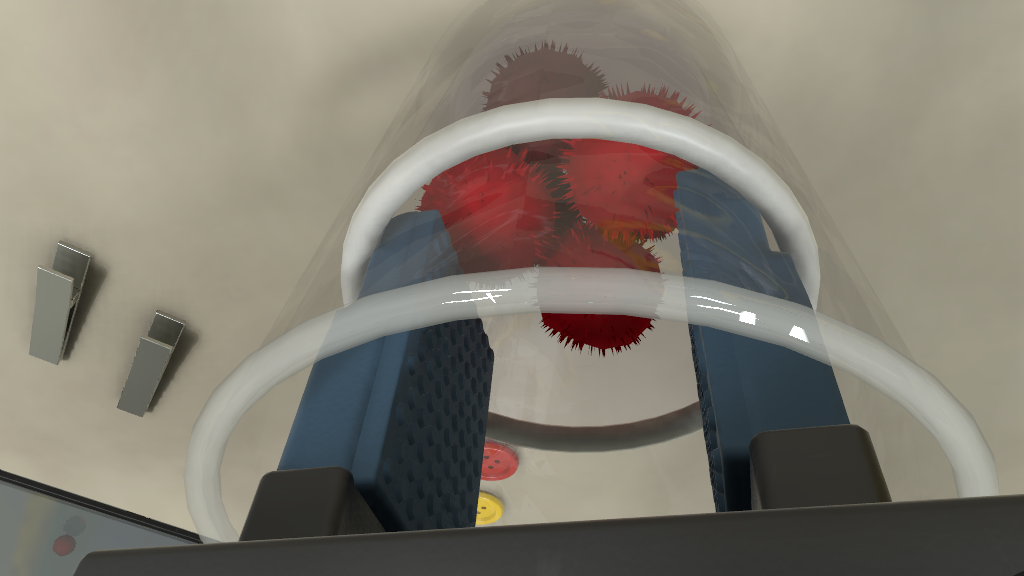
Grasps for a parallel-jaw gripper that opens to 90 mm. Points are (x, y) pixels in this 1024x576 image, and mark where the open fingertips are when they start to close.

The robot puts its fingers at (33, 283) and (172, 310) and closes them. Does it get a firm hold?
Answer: No

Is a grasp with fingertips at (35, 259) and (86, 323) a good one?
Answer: No

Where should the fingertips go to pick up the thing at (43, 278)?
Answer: [[1, 286], [112, 331]]

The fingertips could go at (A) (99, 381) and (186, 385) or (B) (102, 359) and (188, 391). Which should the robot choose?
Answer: B

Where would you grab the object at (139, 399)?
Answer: [[98, 349], [198, 387]]

